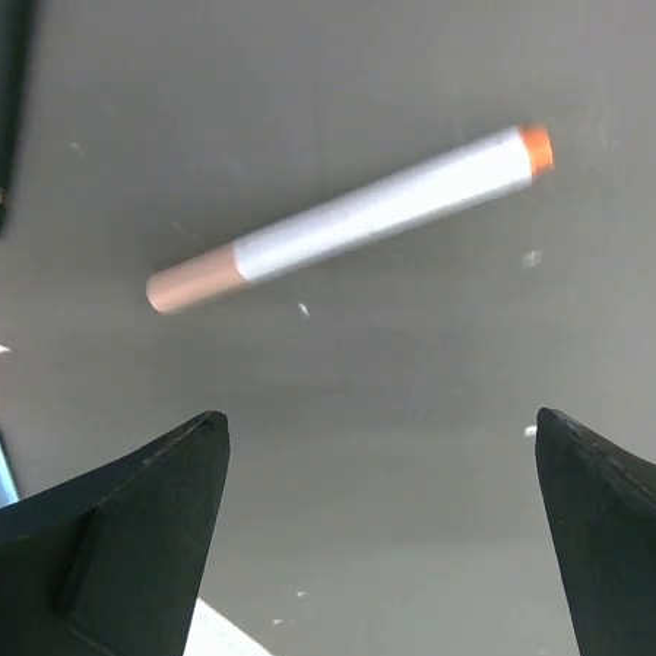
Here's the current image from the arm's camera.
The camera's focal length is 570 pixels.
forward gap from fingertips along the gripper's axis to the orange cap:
60 mm
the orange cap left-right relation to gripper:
right
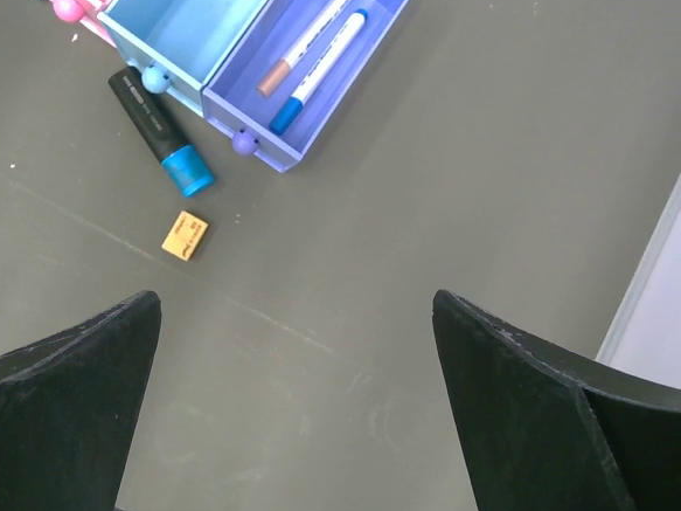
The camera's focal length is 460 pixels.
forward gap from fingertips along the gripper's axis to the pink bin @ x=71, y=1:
231 mm
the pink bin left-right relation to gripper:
left
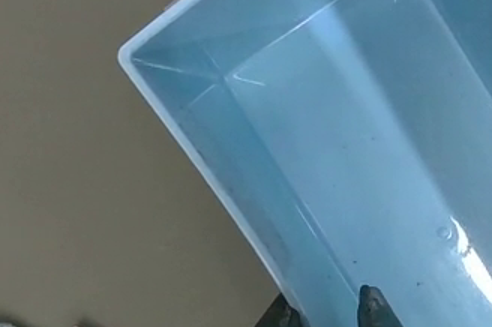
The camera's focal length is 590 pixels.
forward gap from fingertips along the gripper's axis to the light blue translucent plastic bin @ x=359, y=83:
74 mm
